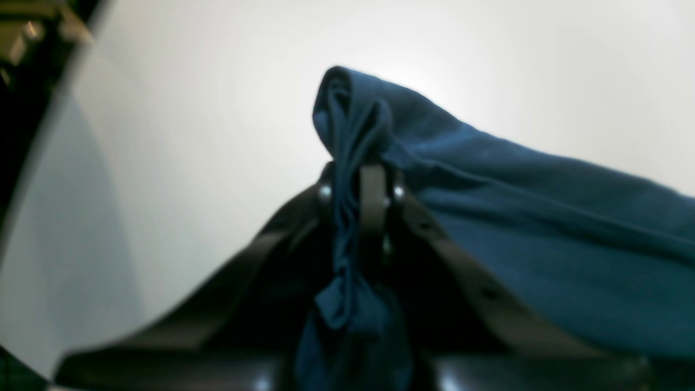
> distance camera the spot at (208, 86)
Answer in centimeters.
Roughly 24.2 cm from the viewpoint.
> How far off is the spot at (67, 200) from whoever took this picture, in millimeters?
Estimated at 218 mm.
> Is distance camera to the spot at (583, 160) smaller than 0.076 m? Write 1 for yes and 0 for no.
0
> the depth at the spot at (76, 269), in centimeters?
20.2 cm or so.
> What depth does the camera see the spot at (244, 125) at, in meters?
0.228 m, roughly.
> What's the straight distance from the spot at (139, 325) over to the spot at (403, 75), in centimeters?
I'd say 25.5 cm.
